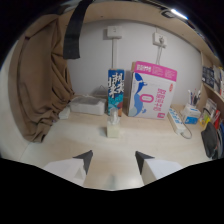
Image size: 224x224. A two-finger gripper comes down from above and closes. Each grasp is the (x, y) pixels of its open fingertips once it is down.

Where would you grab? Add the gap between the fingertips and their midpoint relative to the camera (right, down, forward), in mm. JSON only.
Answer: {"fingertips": [[103, 116], [124, 116]], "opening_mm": 72, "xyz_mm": [6, 13, 301]}

